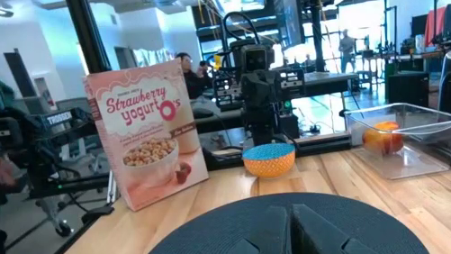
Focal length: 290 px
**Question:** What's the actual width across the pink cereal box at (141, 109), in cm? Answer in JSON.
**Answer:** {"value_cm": 19.5}

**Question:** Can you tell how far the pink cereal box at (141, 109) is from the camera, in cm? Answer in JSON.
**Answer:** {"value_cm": 58.4}

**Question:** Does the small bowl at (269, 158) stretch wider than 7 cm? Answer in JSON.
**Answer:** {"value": true}

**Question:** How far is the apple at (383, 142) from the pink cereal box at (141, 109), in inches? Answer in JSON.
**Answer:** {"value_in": 18.9}

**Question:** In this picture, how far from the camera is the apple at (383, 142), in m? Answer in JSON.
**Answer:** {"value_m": 0.562}

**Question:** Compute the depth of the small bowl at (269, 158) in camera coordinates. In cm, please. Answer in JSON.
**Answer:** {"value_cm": 62.0}

